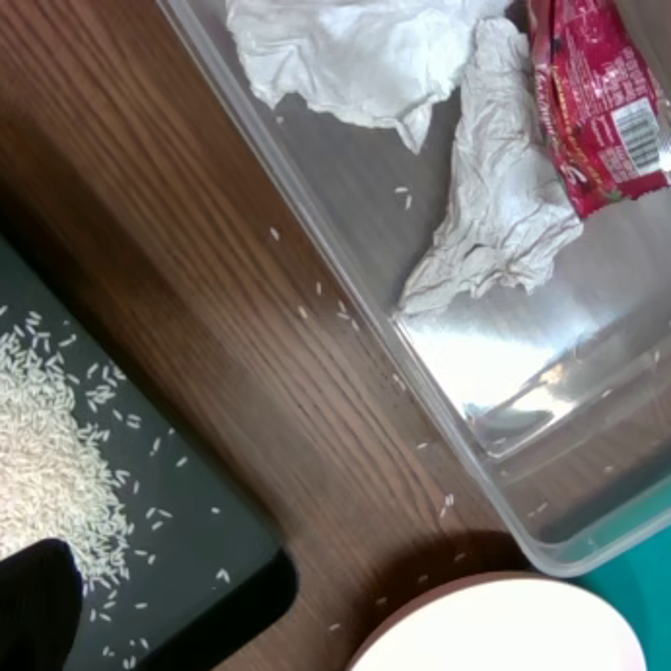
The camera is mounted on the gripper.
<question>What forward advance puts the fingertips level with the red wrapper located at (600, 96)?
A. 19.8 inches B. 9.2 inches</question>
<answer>B. 9.2 inches</answer>
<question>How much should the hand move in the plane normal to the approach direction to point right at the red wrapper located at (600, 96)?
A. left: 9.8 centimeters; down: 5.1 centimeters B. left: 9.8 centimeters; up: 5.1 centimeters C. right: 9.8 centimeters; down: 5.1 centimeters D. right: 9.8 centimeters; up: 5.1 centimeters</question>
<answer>D. right: 9.8 centimeters; up: 5.1 centimeters</answer>
